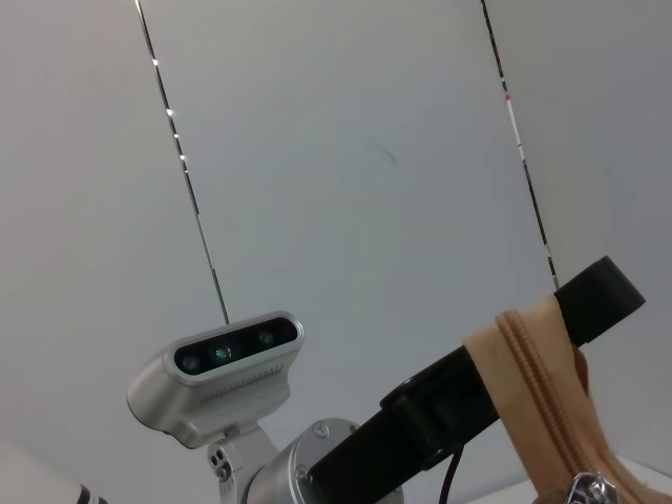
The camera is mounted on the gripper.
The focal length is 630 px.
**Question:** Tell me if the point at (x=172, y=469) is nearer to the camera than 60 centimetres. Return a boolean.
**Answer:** false

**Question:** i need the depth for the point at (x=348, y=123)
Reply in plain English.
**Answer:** 75.9 centimetres.

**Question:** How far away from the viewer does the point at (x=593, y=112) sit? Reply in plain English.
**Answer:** About 68.8 centimetres.

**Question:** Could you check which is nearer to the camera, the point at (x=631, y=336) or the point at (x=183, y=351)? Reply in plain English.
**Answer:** The point at (x=183, y=351) is closer to the camera.

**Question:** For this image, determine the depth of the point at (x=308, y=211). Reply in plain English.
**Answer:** That's 74.7 centimetres.

